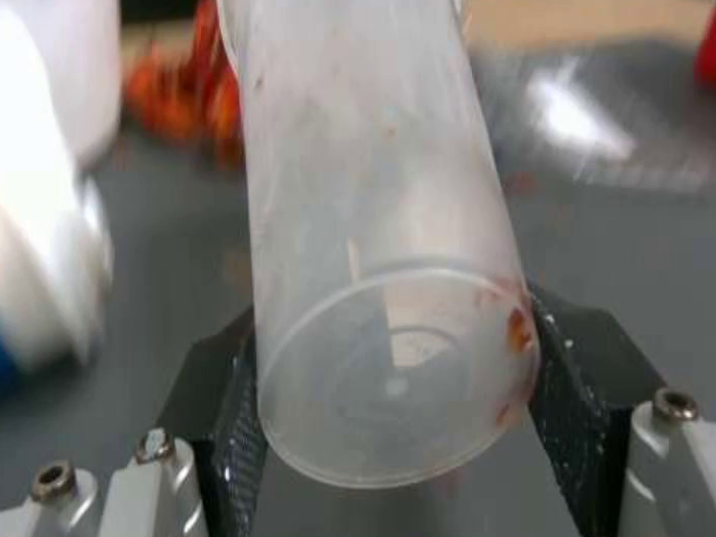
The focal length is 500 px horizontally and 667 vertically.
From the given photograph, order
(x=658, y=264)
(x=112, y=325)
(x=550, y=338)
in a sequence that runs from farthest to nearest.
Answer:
(x=658, y=264)
(x=112, y=325)
(x=550, y=338)

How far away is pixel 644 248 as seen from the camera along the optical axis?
0.237 m

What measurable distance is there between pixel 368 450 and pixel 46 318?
87 mm

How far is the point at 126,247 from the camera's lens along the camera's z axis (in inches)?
8.65

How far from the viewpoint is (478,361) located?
0.310 feet

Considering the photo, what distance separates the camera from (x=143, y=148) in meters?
0.292

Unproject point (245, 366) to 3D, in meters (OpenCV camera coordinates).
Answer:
(-0.022, 0.014, 0.096)

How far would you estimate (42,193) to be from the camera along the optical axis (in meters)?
0.120

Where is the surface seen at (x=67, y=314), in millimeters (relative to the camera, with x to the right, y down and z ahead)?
(-76, 9, 128)

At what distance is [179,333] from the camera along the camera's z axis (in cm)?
18.2

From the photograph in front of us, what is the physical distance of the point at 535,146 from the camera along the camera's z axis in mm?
308

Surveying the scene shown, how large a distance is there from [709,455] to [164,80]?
312 millimetres

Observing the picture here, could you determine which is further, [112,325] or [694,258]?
[694,258]

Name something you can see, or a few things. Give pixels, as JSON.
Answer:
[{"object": "clear plastic cup", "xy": [369, 174]}]

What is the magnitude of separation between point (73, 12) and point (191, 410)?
0.204 m

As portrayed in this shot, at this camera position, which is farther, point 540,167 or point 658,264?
point 540,167

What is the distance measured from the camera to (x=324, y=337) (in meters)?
0.088

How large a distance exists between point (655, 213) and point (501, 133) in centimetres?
9.5
